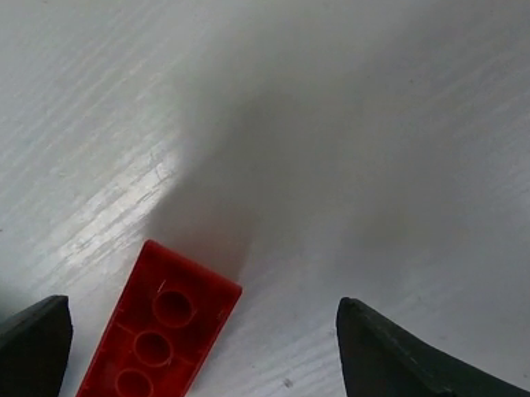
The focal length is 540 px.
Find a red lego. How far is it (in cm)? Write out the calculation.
Pixel: (175, 303)
Edges: (111, 320), (200, 366)
Apparent size = sqrt((200 - 111)**2 + (366 - 320)**2) = 100 px
Physical size ~ 3.0 cm
Depth = focal length * physical size / apparent size = 540 * 3.0 / 100 = 16.2 cm
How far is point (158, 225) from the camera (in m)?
0.175
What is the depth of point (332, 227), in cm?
16.5
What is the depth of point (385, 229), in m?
0.162
